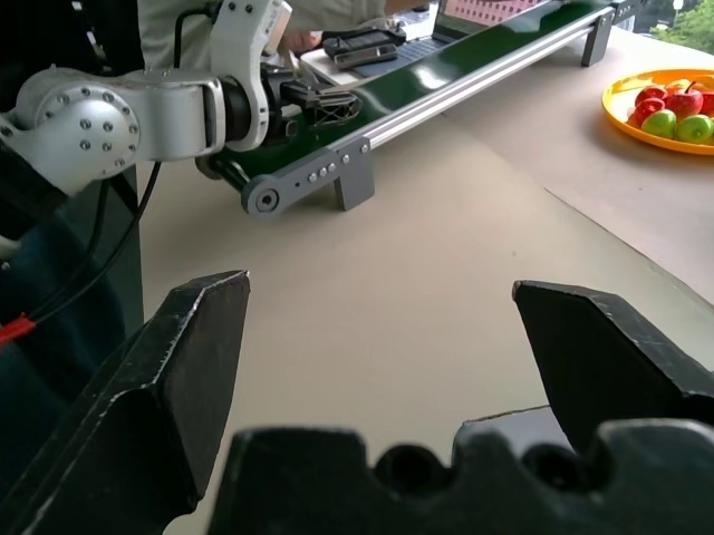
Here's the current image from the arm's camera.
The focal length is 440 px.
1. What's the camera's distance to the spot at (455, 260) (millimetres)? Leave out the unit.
369
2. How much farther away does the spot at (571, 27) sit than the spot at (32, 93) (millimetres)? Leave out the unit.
313
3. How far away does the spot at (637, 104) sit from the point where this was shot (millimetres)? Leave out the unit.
498
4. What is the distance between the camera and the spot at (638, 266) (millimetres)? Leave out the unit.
345
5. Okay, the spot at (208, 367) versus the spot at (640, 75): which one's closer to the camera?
spot at (208, 367)
